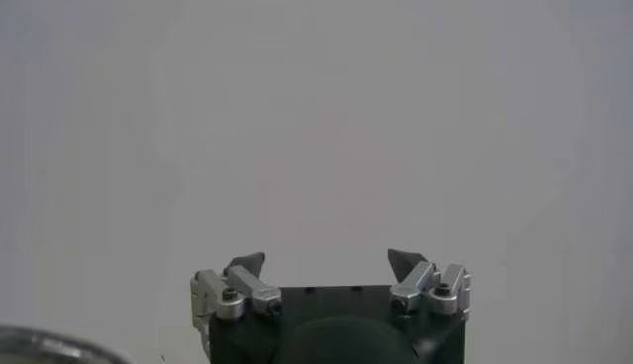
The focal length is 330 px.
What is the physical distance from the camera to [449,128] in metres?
0.497

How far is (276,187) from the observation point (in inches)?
18.45

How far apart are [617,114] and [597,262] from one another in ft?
0.773

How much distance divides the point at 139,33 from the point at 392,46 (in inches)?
14.90

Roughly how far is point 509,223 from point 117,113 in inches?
23.34

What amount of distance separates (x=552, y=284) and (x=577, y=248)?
0.065m

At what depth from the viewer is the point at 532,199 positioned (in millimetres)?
484

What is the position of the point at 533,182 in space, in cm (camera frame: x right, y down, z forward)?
(32.0, -0.5, 48.8)

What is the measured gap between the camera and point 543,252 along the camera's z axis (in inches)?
18.57

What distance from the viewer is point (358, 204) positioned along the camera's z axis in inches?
18.66

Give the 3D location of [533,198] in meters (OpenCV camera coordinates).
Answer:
(0.317, 0.019, 0.484)

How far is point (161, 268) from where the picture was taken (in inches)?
17.69

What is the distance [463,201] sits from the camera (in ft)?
1.581

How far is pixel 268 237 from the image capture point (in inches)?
18.15

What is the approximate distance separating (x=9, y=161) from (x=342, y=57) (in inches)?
19.63

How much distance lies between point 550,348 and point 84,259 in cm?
65.6

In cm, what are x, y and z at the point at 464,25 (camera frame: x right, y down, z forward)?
(22.3, -24.8, 50.3)

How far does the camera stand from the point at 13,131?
46.3 centimetres
